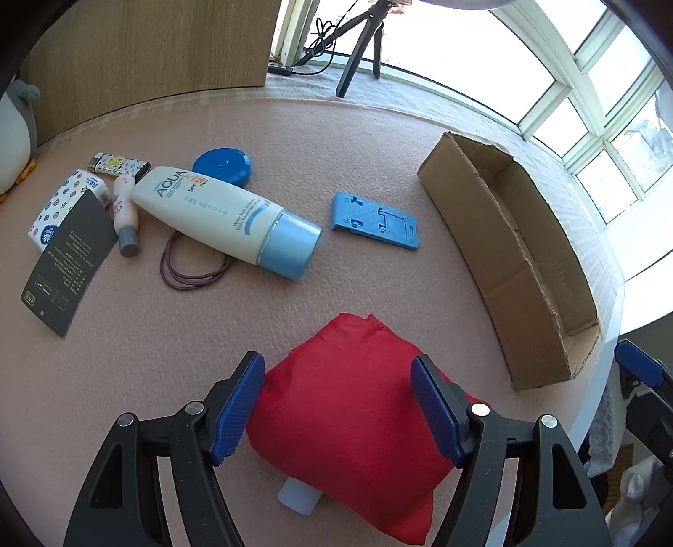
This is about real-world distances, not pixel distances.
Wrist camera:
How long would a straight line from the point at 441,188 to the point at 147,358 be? roughly 11 in
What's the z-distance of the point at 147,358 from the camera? roughly 5 in
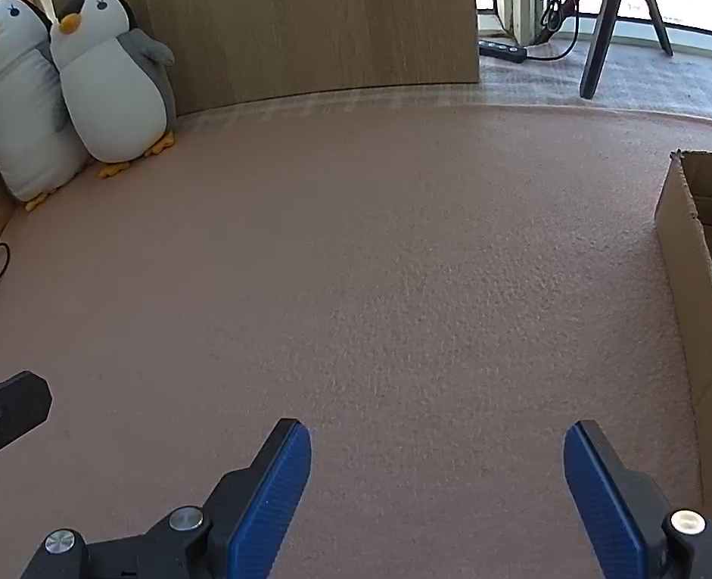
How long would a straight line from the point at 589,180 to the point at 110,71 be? roughly 19 in
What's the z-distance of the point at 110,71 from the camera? roughly 16 in
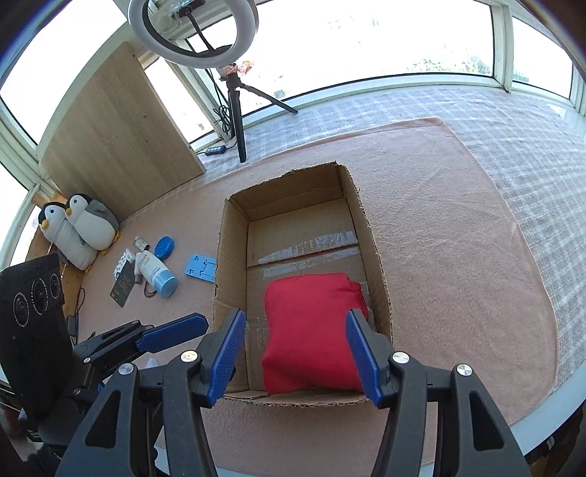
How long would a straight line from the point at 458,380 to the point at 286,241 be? roughly 10 in
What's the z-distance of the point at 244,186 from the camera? roughly 16 in
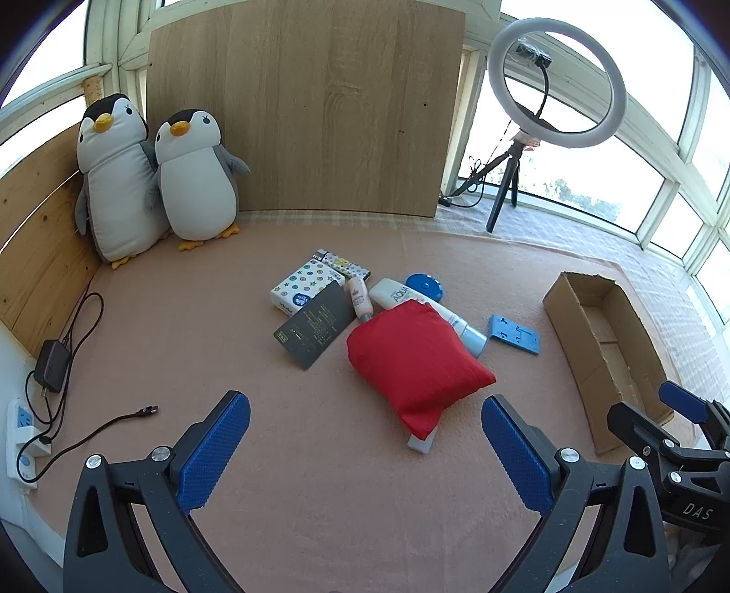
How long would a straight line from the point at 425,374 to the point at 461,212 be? roughly 16 in
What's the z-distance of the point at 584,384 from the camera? roughly 11 in
